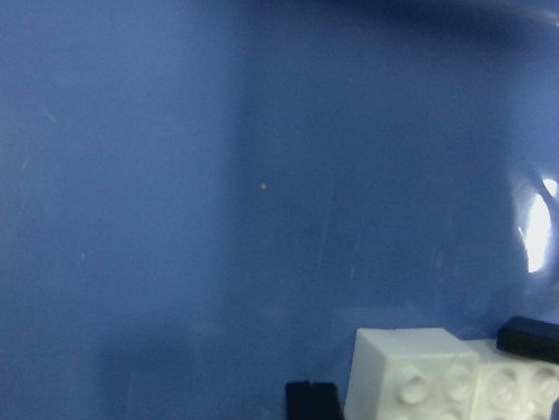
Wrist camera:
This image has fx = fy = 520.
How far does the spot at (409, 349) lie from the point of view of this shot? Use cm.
~15.4 centimeters.
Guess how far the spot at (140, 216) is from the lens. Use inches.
~5.4 inches.
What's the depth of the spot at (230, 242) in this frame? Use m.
~0.146 meters.
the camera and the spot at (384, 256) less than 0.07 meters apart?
No.
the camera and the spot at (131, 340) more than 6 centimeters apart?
Yes.
